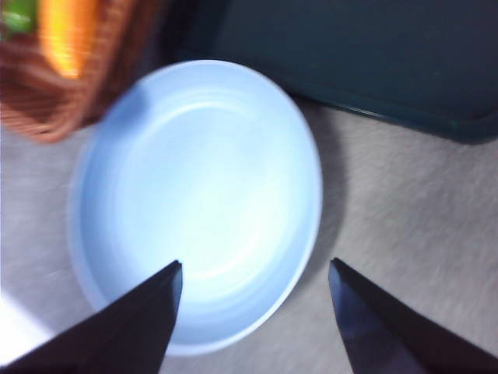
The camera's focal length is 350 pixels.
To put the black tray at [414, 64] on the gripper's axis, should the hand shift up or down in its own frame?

The gripper should go up.

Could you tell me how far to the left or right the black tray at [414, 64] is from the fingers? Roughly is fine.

Should be 10cm to the right.

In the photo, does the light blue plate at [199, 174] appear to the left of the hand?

Yes.

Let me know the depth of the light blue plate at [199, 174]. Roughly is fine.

Close to 28cm.

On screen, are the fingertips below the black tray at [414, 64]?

Yes.

